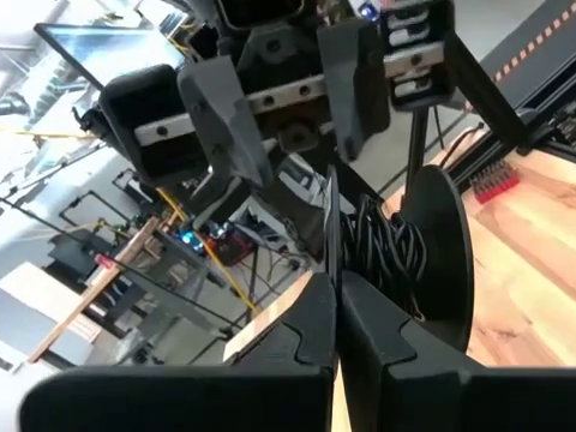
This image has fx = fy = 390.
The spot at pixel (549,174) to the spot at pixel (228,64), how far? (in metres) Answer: Best guess: 0.526 metres.
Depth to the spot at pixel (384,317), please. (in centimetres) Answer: About 7.3 centimetres.
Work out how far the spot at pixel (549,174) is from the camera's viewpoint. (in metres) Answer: Roughly 0.531 metres from the viewpoint.
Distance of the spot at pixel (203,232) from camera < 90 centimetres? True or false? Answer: False.
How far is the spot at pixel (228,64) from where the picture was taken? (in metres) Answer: It's 0.185 metres away.
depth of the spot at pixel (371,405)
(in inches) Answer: Roughly 2.7 inches.
